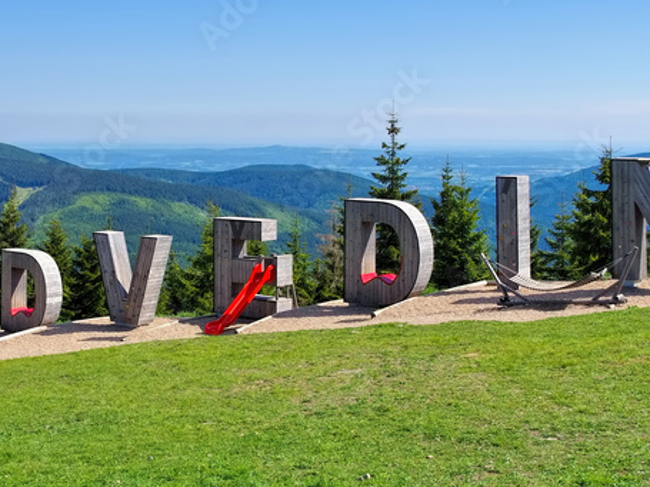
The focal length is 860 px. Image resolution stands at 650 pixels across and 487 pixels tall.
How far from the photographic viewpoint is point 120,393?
53.6ft

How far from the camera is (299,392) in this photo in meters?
15.8

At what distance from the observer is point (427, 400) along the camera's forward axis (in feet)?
48.1

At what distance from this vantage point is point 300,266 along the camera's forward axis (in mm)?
52259

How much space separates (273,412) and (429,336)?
21.1ft

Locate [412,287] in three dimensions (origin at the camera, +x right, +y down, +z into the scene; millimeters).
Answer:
(2424, 1284, 25834)

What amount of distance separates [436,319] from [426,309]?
1687mm

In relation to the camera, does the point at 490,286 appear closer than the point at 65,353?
No

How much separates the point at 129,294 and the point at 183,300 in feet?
115

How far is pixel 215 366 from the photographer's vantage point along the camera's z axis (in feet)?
60.5

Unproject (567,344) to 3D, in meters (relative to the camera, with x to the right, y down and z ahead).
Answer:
(4.66, 1.98, 18.01)

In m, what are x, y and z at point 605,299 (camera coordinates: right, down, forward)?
(7.06, 1.42, 23.74)

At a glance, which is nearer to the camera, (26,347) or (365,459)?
(365,459)

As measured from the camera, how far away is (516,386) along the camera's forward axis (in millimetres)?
15170

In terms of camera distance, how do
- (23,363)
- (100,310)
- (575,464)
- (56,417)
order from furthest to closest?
1. (100,310)
2. (23,363)
3. (56,417)
4. (575,464)

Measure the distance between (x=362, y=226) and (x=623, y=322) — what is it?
28.7 feet

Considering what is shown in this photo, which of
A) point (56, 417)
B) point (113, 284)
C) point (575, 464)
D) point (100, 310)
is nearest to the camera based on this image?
point (575, 464)

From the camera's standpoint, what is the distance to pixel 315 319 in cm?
2491

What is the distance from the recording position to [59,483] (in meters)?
10.9

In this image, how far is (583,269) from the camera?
1907 inches

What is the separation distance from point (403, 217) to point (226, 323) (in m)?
6.03

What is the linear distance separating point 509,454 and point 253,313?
49.7 feet

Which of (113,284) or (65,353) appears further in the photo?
(113,284)
